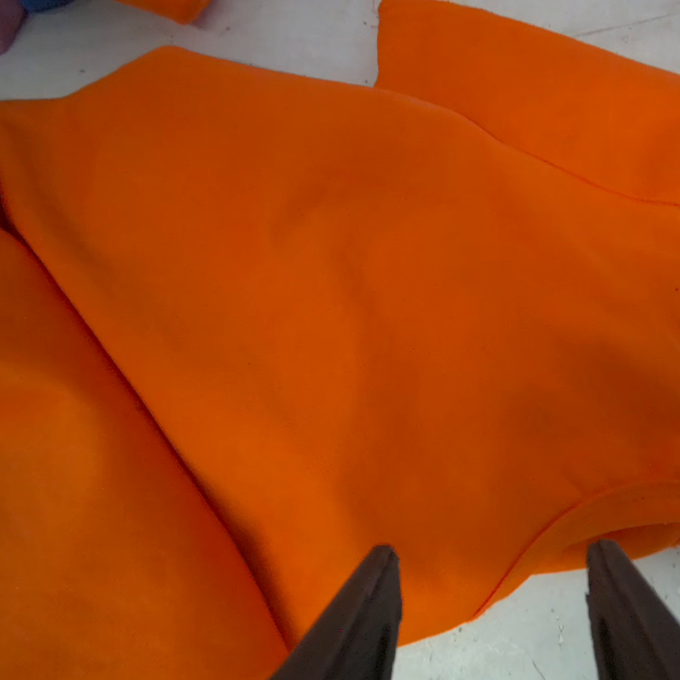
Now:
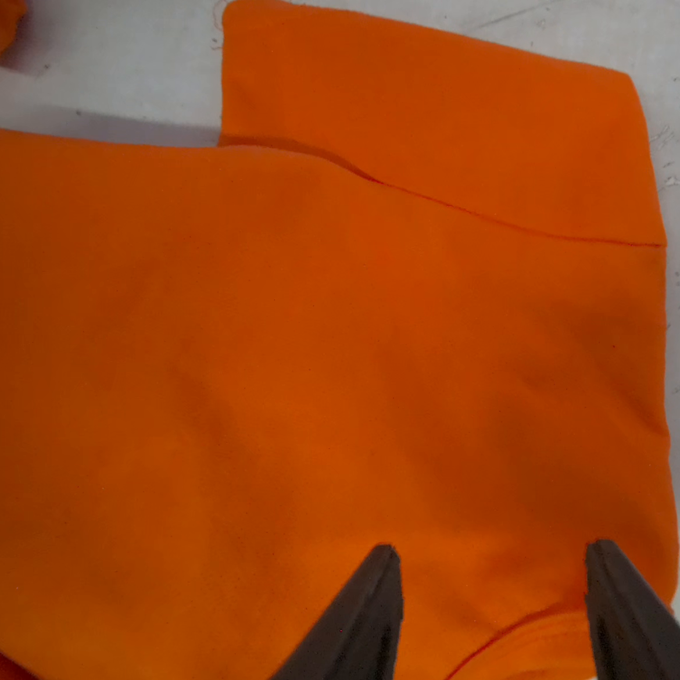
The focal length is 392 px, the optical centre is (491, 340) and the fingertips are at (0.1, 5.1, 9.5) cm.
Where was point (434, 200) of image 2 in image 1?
[542, 158]
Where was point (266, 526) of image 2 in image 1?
[405, 390]
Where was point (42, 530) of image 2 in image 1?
[229, 371]
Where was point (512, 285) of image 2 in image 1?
[601, 230]
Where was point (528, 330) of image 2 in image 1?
[612, 266]
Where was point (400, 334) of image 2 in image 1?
[513, 255]
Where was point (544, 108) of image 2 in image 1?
[630, 99]
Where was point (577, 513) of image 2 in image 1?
[650, 414]
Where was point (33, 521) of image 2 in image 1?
[222, 363]
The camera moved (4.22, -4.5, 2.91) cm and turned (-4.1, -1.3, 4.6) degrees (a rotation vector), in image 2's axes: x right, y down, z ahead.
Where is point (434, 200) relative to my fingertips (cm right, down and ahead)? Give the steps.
Same point in image 1: (542, 158)
Lens distortion: small
With the camera's turn undone = (542, 158) rotated by (4.1, 1.3, -4.6) degrees = (537, 118)
Disparity in x = 537 - 434 = 103 px
Pixels from centre = 537 - 491 = 46 px
Depth = (focal length × move right - pixels from centre × move ahead) / disparity = (392 × 4.22 - 46 × 2.91) / 103 = (1654.24 - 133.86) / 103 = 1520.38 / 103 = 14.8 cm
Right of the camera ≈ -2.2 cm
Down from the camera ≈ -4.9 cm
From the fingertips = (right, down, depth) - fingertips = (-2.2, -4.9, 14.8) - (0.1, 5.1, 9.5) = (-2.3, -10.0, 5.3) cm
Is that point where the fingertips would close? no
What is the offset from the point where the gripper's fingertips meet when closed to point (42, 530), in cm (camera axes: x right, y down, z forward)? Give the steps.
Same point in image 1: (229, 371)
Lens distortion: small
With the camera's turn undone = (229, 371) rotated by (4.1, 1.3, -4.6) degrees = (245, 363)
Disparity in x = 245 - 42 = 203 px
Pixels from centre = 245 - 491 = -246 px
Depth = (focal length × move right - pixels from centre × move ahead) / disparity = (392 × 4.22 - (-246) × 2.91) / 203 = (1654.24 - (-715.86)) / 203 = 2370.1 / 203 = 11.7 cm
Right of the camera ≈ -13.5 cm
Down from the camera ≈ 5.3 cm
From the fingertips = (right, down, depth) - fingertips = (-13.5, 5.3, 11.7) - (0.1, 5.1, 9.5) = (-13.6, 0.2, 2.2) cm
Is that point where the fingertips would close? no
